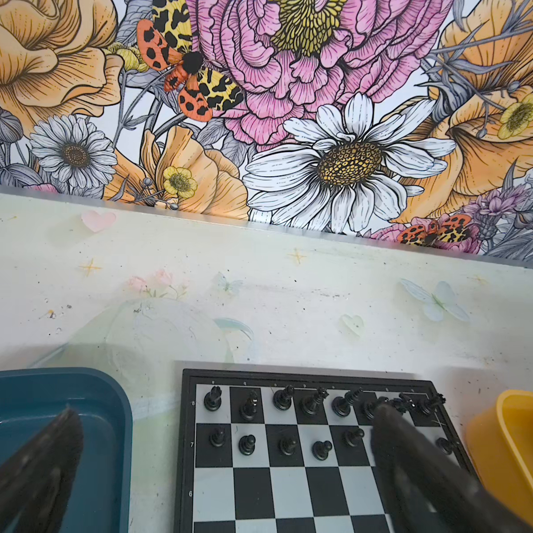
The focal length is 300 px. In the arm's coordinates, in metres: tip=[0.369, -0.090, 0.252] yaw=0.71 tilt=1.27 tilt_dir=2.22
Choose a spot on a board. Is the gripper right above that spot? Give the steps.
Board: pixel (267, 491)
Where the gripper would land: (169, 531)
Error right in the picture: about 0.085 m
Error up in the picture: about 0.025 m
Picture right, in the arm's axes = (cos(yaw), sin(yaw)) = (cos(0.71), sin(0.71)) = (0.758, 0.652)
Picture up, in the arm's axes = (-sin(yaw), cos(yaw)) = (-0.652, 0.758)
Move = error right * picture right + error up * picture up = 0.085 * (0.758, 0.652) + 0.025 * (-0.652, 0.758) = (0.048, 0.074) m
Goal = tip + move = (0.369, -0.090) + (0.048, 0.074) = (0.417, -0.016) m
Distance to move = sqrt(0.048^2 + 0.074^2) = 0.088 m
Lined up (within 0.02 m)? 0.088 >= 0.02, so no
